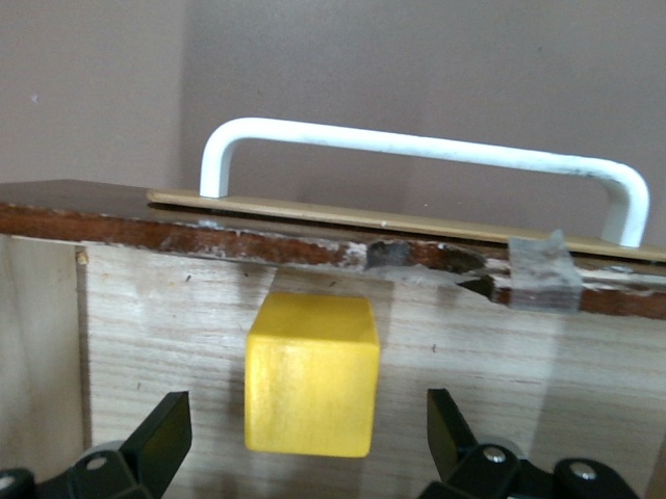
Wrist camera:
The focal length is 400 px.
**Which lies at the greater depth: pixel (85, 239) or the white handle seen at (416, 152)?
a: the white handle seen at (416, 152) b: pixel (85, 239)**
a

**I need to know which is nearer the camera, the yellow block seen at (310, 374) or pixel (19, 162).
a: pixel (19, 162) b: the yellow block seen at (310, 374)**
b

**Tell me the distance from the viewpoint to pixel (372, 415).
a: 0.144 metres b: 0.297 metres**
a

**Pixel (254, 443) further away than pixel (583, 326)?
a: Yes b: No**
b

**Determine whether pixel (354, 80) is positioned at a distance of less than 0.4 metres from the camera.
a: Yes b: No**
a

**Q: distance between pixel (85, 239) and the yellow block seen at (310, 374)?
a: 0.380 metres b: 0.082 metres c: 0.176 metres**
b

